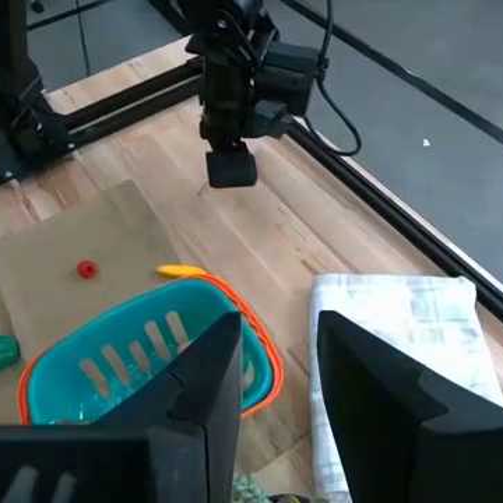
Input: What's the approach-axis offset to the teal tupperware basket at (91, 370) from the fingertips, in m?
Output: approx. 0.329m
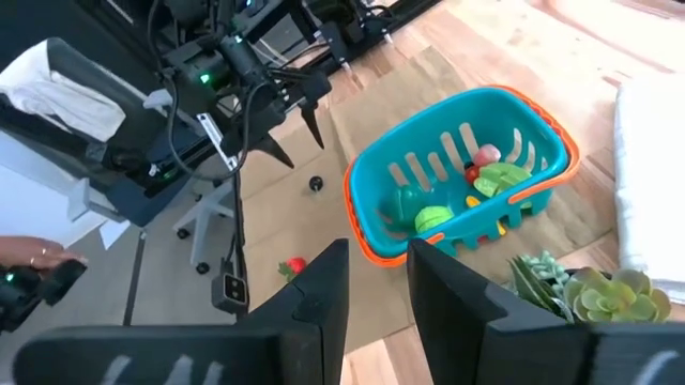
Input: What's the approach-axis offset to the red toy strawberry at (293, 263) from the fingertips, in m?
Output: approx. 0.345m
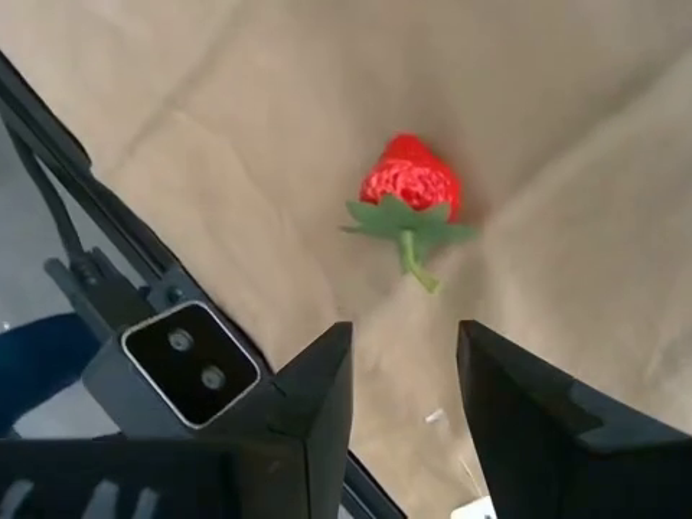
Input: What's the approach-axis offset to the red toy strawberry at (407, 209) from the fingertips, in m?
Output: approx. 0.047m
